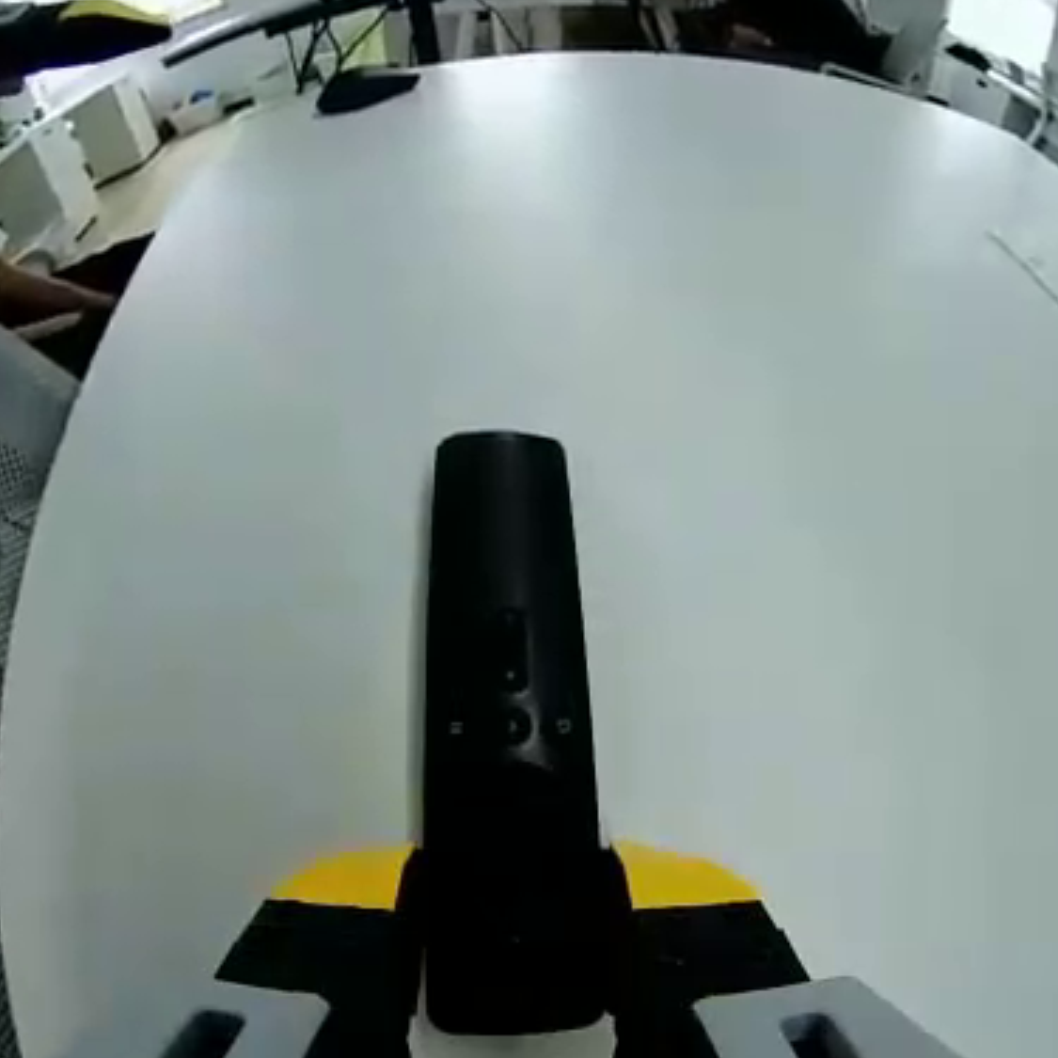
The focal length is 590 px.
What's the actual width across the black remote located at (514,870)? 3.6 centimeters
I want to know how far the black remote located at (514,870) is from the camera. 10.9 centimeters
